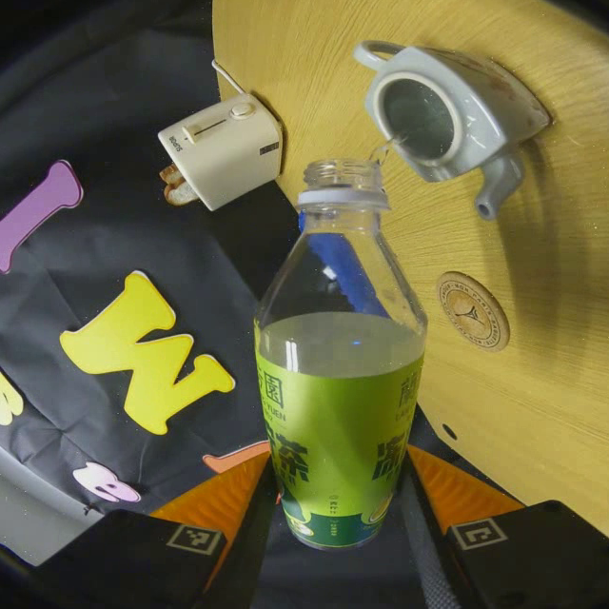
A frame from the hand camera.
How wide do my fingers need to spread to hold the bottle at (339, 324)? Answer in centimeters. 5.1 centimeters
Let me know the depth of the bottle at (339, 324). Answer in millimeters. 84 millimeters or so.
